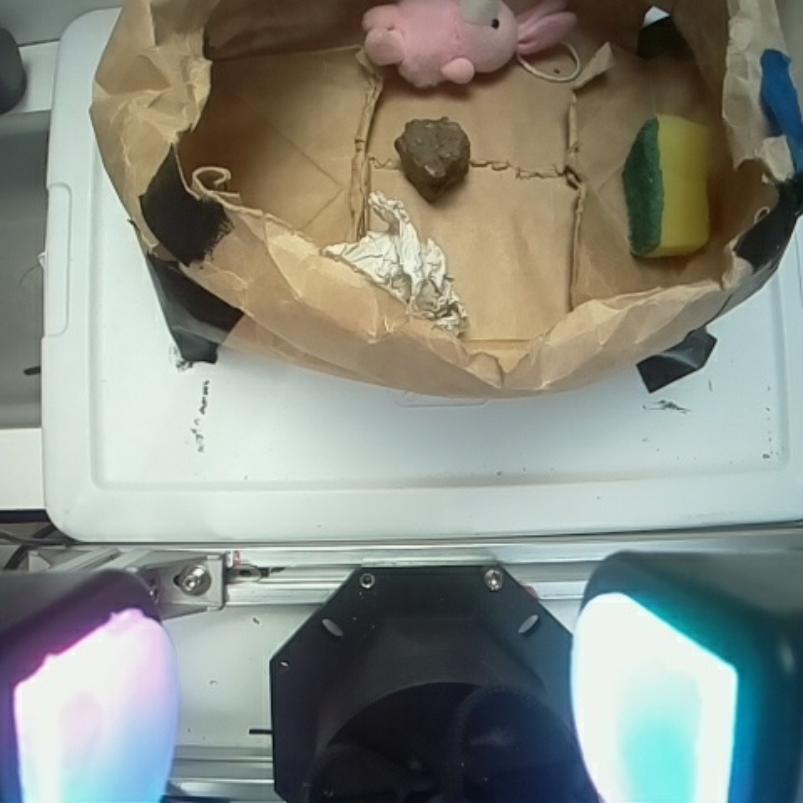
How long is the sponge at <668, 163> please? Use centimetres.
6.3 cm end to end.
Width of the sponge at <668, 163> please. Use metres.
Roughly 0.038 m.
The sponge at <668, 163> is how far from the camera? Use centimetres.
I'd estimate 24.5 cm.
